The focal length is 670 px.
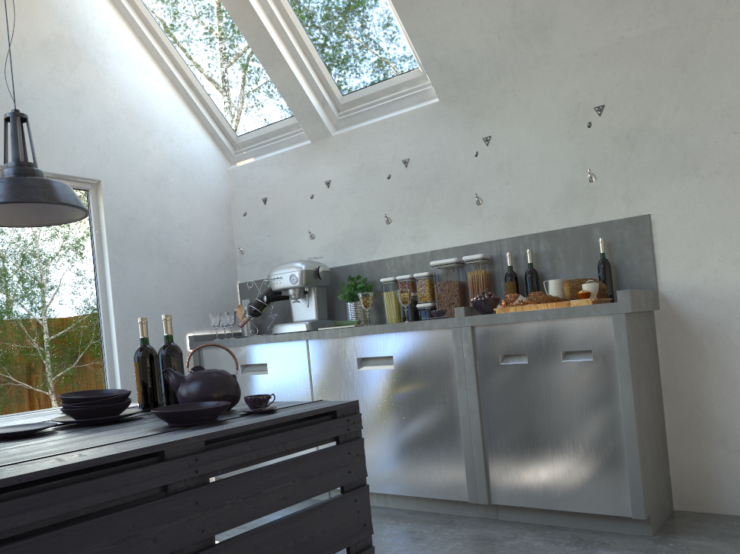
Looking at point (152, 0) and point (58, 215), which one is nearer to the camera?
point (58, 215)

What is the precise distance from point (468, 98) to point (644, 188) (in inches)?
43.8

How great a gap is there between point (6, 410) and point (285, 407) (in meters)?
2.26

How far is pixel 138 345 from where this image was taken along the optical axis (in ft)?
13.8

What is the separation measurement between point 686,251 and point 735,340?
468 millimetres

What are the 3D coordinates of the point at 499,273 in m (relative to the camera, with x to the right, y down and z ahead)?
(0.73, -0.01, 3.95)

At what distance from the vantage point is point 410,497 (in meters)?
3.70

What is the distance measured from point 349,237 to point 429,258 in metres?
0.63

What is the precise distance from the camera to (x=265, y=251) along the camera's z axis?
4.93 m

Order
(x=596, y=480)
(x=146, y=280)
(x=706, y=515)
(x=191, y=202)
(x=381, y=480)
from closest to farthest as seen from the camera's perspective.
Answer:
(x=596, y=480), (x=706, y=515), (x=381, y=480), (x=146, y=280), (x=191, y=202)

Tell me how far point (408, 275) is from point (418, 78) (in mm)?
1216

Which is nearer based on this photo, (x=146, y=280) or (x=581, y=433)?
(x=581, y=433)

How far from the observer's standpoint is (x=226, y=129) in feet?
16.6

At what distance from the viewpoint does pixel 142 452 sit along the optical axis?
4.68 ft

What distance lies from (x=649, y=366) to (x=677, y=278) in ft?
1.55

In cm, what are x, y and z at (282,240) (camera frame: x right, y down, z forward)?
(-63, -27, 484)

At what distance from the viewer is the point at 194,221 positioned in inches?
188

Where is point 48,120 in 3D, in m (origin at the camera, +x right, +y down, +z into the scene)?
(-1.91, -0.94, 3.89)

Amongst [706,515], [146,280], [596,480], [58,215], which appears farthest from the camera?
[146,280]

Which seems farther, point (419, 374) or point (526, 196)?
point (526, 196)

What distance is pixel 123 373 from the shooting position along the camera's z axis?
406 centimetres

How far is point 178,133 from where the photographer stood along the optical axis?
4.77m

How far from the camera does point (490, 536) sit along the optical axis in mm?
3151
